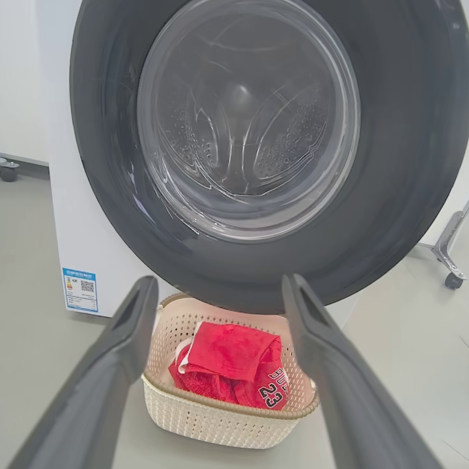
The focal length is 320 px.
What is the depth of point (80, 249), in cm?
56.5
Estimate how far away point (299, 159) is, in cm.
47.8
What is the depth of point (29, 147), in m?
1.08
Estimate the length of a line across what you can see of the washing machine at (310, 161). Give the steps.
Actual size ≈ 50.7 cm
Edge pixels: (50, 161), (460, 161)
Size in the image = 460 - 50 = 410 px
